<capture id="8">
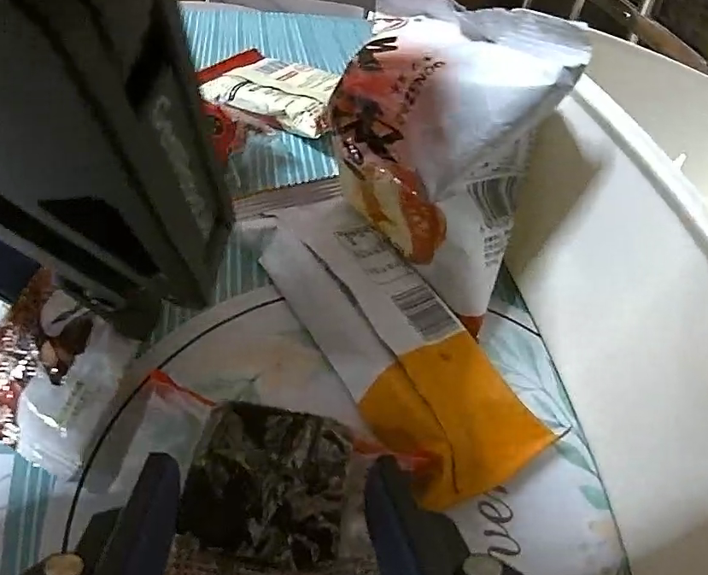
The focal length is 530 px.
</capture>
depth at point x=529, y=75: 12.7 cm
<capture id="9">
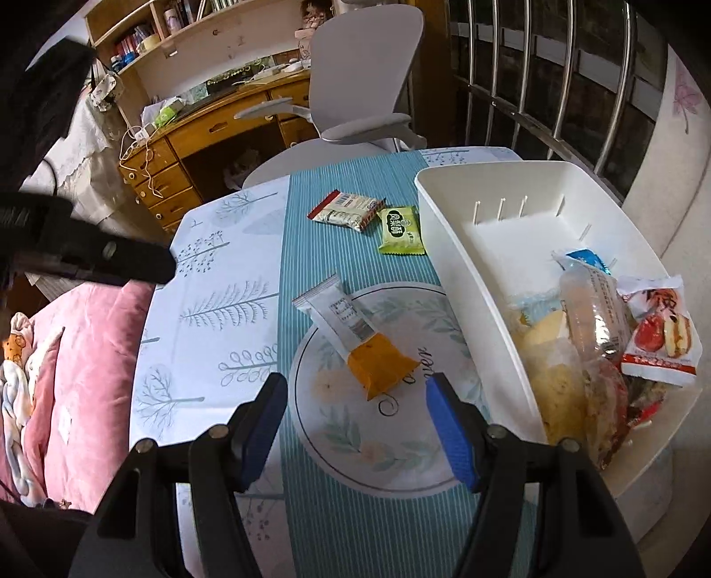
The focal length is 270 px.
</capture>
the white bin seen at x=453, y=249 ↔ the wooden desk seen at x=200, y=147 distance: 121.3 cm
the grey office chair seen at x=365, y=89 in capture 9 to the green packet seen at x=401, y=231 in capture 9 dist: 61.4 cm
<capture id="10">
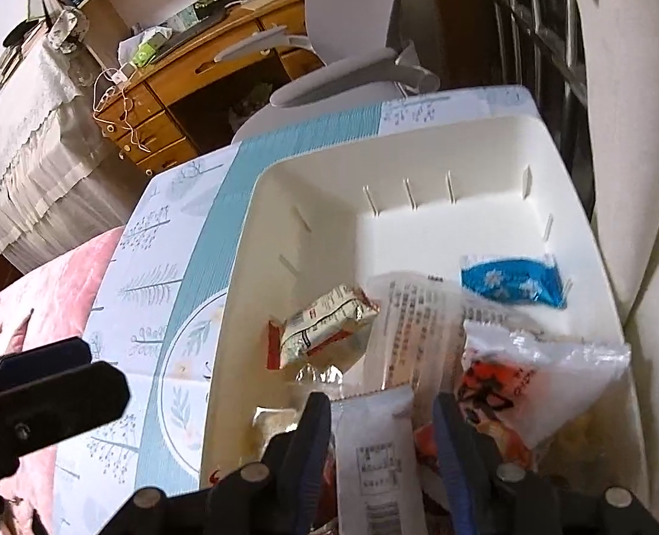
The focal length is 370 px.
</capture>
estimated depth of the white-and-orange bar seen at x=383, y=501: 14.0 cm
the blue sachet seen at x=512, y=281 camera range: 24.9 cm
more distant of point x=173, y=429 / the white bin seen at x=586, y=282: Point x=173, y=429
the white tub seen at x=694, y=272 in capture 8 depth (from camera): 11.8 cm
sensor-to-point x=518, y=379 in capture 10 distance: 13.4 cm
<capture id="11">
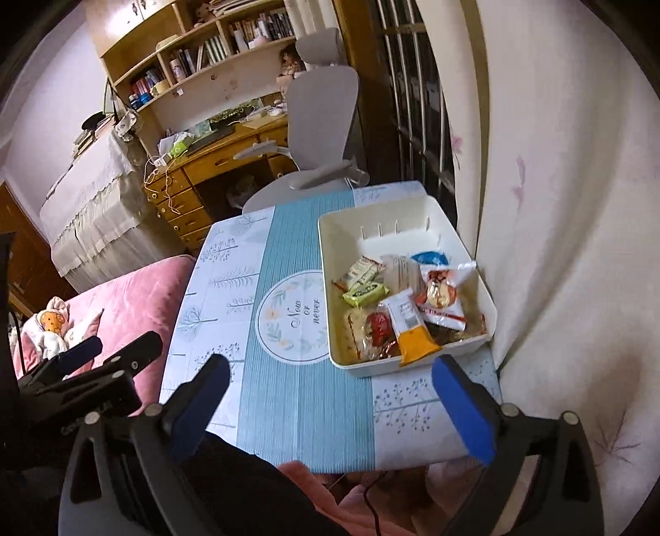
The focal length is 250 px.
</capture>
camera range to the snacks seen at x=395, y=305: 34.9 cm
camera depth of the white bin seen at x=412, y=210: 50.4 cm
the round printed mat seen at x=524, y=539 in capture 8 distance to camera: 13.8 cm
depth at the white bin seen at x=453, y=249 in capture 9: 19.5 cm
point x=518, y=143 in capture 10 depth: 27.0 cm
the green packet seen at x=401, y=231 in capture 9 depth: 29.5 cm
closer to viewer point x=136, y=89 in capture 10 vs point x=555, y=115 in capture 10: Point x=555, y=115 in capture 10
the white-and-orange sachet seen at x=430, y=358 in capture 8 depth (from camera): 14.9 cm
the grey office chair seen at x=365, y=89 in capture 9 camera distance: 59.6 cm
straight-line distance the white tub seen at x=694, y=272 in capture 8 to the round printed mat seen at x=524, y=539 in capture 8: 9.0 cm
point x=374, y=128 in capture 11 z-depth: 89.8 cm
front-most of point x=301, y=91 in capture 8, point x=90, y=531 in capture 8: Point x=90, y=531 in capture 8
